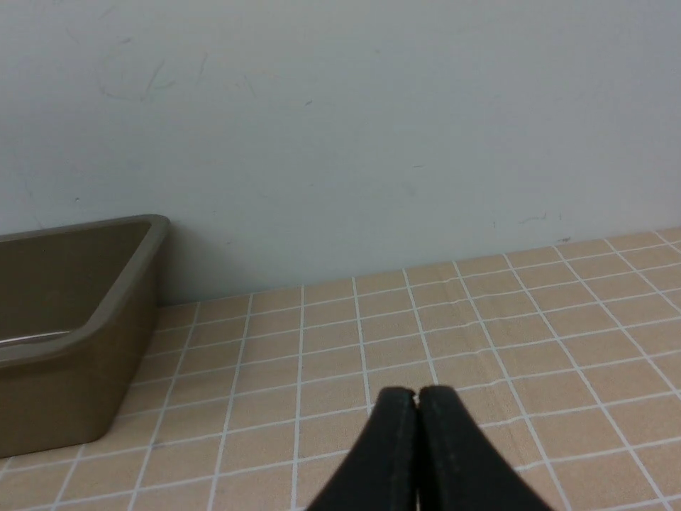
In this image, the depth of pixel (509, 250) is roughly 24 inches.
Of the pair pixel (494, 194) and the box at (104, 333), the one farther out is pixel (494, 194).
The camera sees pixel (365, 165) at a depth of 22 inches.
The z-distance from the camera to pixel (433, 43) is 20 inches.
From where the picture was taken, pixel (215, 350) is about 22 inches away.
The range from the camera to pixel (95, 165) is 22 inches.
